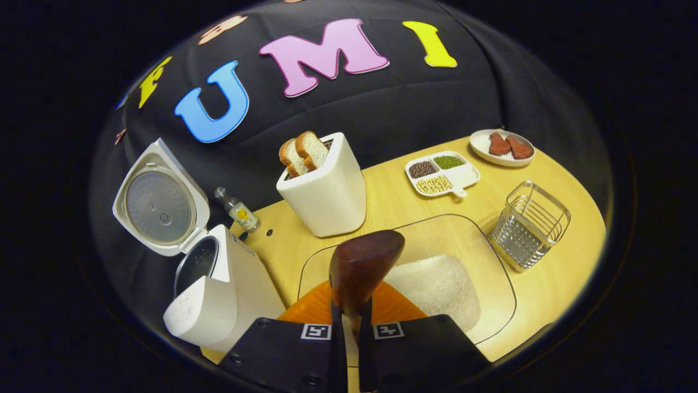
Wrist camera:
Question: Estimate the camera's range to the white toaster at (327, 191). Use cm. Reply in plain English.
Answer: Its depth is about 27.4 cm.

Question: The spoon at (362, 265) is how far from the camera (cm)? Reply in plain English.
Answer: Roughly 7.3 cm.

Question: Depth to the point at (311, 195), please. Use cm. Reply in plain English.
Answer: The camera is 27.6 cm from the point at (311, 195).

